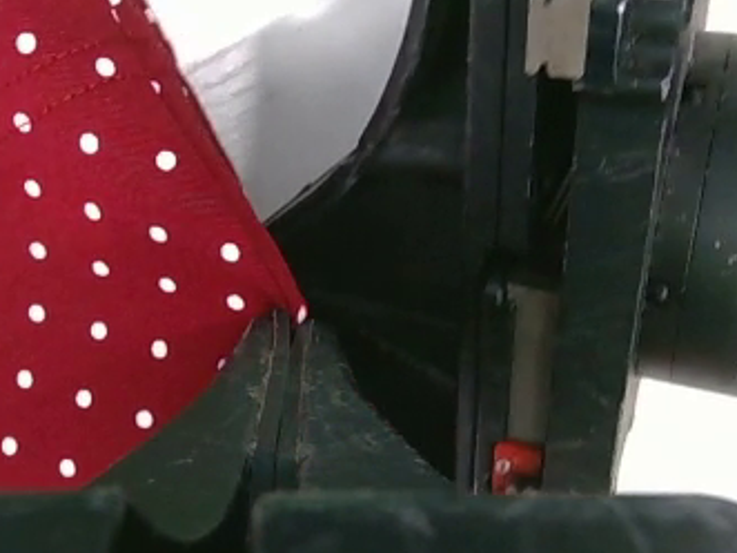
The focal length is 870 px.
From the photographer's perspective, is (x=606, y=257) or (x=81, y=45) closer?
(x=606, y=257)

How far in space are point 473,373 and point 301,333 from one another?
0.027 m

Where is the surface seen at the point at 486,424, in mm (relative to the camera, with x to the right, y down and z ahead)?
(18, 22, 134)

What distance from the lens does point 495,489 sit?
0.138m

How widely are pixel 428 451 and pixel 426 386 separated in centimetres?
1.1

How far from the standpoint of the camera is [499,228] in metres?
0.124

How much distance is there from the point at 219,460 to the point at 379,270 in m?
0.067

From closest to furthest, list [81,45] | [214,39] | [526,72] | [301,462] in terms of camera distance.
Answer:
[301,462] → [526,72] → [81,45] → [214,39]

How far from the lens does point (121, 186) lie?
13.3cm

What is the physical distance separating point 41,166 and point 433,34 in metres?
0.064

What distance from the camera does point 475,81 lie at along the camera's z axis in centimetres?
11.5

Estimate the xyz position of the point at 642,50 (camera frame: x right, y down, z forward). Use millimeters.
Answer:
(30, -25, 96)

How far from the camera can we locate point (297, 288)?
0.500 feet

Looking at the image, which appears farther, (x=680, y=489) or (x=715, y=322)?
(x=680, y=489)

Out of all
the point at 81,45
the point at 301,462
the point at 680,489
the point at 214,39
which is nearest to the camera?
the point at 301,462

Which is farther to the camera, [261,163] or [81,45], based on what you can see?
[261,163]

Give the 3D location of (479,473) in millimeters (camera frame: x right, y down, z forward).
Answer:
(17, 31, 139)

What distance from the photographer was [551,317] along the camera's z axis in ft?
0.395

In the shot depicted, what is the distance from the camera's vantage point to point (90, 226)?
13.4cm

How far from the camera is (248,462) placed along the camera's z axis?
86 mm

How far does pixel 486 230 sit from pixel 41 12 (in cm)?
7.6

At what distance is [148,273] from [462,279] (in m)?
0.049

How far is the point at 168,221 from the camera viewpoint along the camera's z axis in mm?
133
